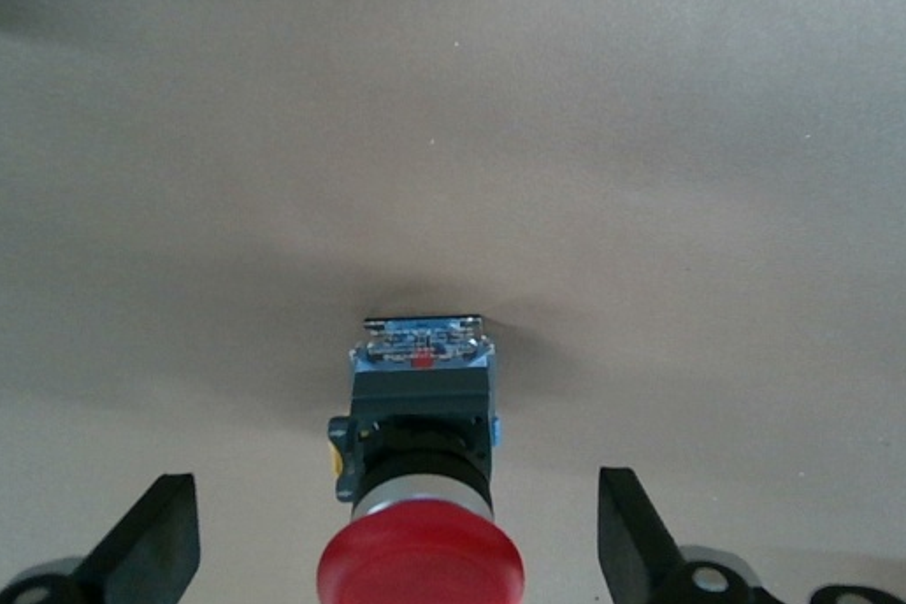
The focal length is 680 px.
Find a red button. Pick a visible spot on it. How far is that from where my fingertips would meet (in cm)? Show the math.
Where the fingertips would meet: at (401, 486), depth ~ 16.4 cm
Red button: at (420, 569), depth ~ 12.2 cm
Ahead = object depth - fingertip depth = 12.2 - 16.4 = -4.2 cm
Right of the fingertips ~ 0.6 cm
Down from the fingertips ~ -0.1 cm
Straight-line distance = sqrt(ahead**2 + right**2 + down**2) = sqrt((-4.2)**2 + 0.6**2 + (-0.1)**2) = 4.2 cm
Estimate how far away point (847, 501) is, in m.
0.22
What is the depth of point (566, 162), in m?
0.17
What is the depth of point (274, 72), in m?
0.16
